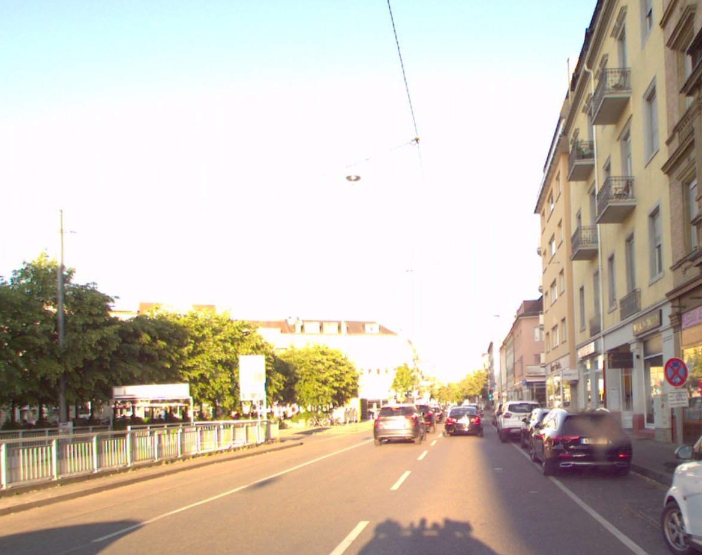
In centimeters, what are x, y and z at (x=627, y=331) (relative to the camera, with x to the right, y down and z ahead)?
(1080, 187, 2126)

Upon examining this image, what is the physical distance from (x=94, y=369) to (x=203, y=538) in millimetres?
25152

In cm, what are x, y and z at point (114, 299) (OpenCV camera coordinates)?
(-1131, 136, 3205)

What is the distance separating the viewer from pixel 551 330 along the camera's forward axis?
4120 cm

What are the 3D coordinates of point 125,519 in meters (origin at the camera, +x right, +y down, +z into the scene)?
(-3.34, 3.61, 9.01)

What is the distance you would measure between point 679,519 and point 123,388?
28.3m

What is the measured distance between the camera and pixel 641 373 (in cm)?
1972

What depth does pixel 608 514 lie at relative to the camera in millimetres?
7060

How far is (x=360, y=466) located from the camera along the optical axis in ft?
49.1

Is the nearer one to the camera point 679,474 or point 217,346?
point 679,474

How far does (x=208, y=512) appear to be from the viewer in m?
9.15

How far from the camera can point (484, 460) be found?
1504 cm

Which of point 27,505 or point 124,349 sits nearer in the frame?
point 27,505

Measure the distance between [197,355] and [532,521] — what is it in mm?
32026

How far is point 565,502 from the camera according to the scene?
8229 mm

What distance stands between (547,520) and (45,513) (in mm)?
8549

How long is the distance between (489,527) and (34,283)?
90.9 feet

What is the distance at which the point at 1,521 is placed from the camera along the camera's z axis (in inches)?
396

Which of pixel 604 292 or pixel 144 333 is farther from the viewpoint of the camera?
pixel 144 333

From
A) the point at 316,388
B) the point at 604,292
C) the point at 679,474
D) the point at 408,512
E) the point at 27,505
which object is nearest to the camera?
the point at 679,474

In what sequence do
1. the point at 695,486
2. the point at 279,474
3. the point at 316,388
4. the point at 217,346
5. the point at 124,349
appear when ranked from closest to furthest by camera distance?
the point at 695,486 < the point at 279,474 < the point at 124,349 < the point at 217,346 < the point at 316,388

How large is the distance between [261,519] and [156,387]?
74.2ft

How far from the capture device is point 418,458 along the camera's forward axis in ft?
53.6
